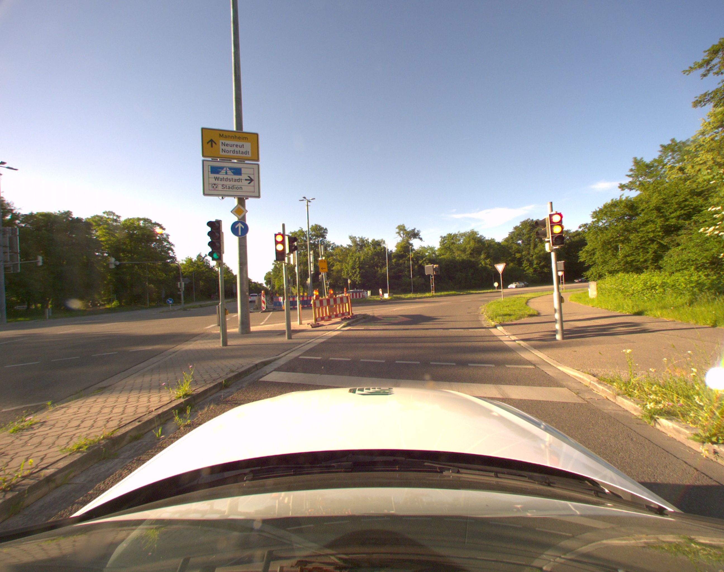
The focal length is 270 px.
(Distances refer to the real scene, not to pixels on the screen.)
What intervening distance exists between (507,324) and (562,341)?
287 cm

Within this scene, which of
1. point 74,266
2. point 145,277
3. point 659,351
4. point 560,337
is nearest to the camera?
point 659,351

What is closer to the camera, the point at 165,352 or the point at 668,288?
the point at 165,352

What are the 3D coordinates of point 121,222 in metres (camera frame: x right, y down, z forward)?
(-51.87, -13.00, 57.30)

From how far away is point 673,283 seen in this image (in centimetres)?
1122

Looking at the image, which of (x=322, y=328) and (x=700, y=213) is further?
(x=700, y=213)

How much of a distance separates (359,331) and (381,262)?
2267 inches

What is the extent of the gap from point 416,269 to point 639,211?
4279 cm

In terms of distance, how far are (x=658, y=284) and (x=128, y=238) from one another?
7477 centimetres

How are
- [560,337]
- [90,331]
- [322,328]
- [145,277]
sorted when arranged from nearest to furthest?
[560,337]
[322,328]
[90,331]
[145,277]

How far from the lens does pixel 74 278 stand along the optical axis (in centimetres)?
4403

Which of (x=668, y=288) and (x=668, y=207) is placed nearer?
(x=668, y=288)

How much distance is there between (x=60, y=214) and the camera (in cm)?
4539

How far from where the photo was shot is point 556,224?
6.75 meters

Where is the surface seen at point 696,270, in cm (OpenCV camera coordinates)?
(1502, -61, 1236)

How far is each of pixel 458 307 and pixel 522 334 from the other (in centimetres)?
957

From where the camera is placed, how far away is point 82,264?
158 ft

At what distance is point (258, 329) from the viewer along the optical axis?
34.7ft

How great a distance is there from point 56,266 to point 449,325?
60671mm

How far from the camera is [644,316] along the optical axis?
8.96 metres

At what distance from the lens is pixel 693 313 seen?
7557 millimetres

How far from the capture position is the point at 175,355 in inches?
268

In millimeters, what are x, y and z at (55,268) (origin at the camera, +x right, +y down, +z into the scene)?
(-46606, -2401, 40552)
